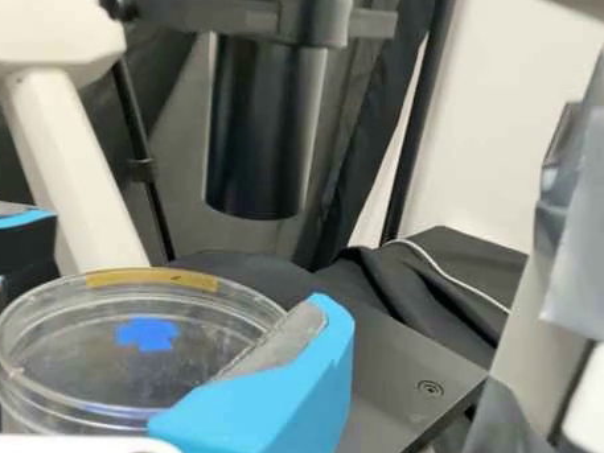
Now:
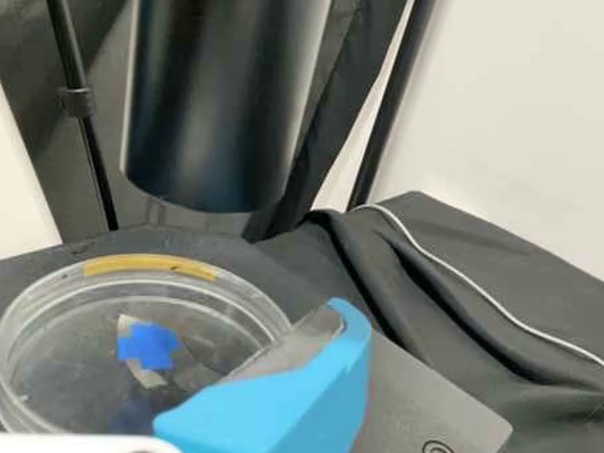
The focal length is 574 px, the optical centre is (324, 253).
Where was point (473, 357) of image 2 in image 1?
hidden
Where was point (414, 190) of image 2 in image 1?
[438, 225]
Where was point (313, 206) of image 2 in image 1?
[349, 244]
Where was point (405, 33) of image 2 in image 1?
[417, 86]
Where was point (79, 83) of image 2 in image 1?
[145, 155]
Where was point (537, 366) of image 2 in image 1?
hidden
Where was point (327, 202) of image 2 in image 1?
[360, 240]
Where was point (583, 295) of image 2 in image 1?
hidden
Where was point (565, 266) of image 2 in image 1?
hidden
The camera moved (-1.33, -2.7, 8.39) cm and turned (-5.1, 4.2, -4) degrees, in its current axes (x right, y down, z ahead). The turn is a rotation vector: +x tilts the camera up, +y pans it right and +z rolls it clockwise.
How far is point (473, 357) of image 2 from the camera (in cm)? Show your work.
In image 1: hidden, so can't triangulate
Depth by eye ≈ 60.0 cm
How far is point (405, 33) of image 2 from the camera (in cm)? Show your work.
In image 1: (417, 86)
Lens distortion: small
Without the rotation = (417, 86) rotated by (5.1, -4.2, 4) degrees = (390, 37)
Shift in x = 390 − 405 = -15 px
Pixels from centre = 390 − 324 = 66 px
Depth = (focal length × move right − pixels from centre × move ahead) ÷ shift = (574 × (-1.33) − 66 × 8.39) ÷ (-15) = (-763.42 − 553.74) ÷ (-15) = -1317.16 ÷ (-15) = 87.8 cm
